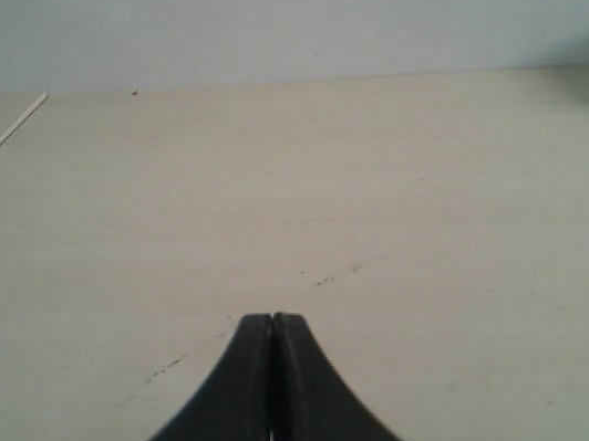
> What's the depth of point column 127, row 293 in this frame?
Approximately 15 in.
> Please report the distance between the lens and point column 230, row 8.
Close to 24 in.
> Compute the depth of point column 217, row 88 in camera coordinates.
26 in or so.
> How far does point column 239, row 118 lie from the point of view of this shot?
It's roughly 23 in from the lens.
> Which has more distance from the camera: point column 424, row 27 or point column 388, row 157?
I'd go with point column 424, row 27.
